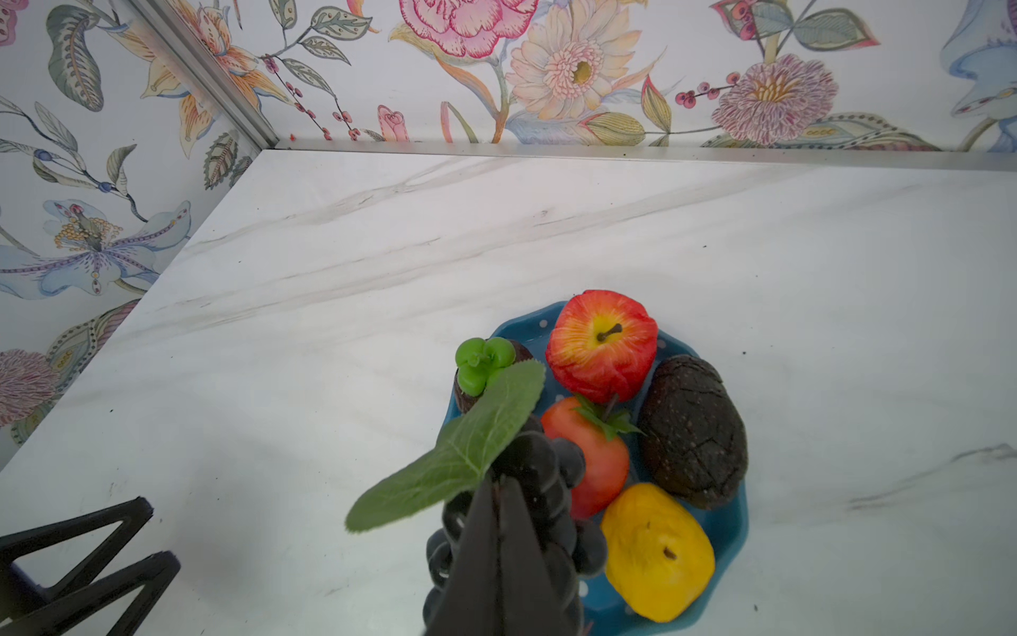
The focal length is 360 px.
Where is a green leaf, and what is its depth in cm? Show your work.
Pixel: (319, 47)
Edges: (305, 39), (348, 61)
Span in the image = √((348 - 305)² + (61 - 39)²) = 48 px
Actual span ≈ 5.7 cm
Depth = focal length × actual span / span in the image = 360 × 5.7 / 48 = 42.8 cm
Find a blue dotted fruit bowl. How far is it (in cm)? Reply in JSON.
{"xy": [725, 522], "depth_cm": 20.5}
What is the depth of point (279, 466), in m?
0.308
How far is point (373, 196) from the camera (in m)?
0.456
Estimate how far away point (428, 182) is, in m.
0.443
